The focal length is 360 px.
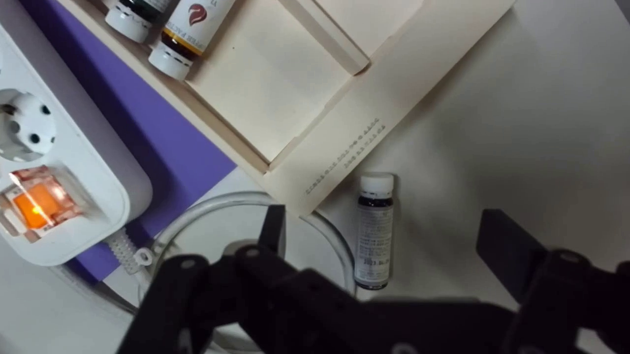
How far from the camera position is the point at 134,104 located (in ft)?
0.762

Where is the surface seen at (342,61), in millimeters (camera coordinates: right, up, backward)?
(16, 73, -224)

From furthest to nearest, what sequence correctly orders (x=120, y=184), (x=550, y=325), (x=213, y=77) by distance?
(x=213, y=77)
(x=120, y=184)
(x=550, y=325)

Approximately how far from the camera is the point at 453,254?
0.270 metres

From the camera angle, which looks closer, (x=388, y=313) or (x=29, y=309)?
(x=388, y=313)

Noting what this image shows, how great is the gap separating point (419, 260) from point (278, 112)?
0.149 m

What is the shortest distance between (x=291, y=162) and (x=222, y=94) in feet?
0.211

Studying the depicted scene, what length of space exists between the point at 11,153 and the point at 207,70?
0.118 metres

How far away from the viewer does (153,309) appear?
0.089 metres

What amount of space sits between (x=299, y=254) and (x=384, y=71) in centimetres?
13.8

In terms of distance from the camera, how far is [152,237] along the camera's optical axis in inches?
9.91

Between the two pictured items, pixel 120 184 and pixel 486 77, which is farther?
pixel 486 77

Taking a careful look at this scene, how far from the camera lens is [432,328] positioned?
8.6 centimetres

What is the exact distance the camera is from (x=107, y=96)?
0.230m

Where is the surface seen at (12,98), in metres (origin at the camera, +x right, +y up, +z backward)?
(-0.170, 0.045, -0.202)

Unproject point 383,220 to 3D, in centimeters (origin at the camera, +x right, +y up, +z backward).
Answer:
(4.4, -2.7, -23.9)

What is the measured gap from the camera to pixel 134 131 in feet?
0.774

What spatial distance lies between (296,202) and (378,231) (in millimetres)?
60

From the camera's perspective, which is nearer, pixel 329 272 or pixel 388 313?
pixel 388 313

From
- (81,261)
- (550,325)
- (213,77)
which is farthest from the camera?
(81,261)

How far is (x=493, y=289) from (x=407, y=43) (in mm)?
198

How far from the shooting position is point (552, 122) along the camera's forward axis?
0.828 feet

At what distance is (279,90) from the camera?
23.2cm
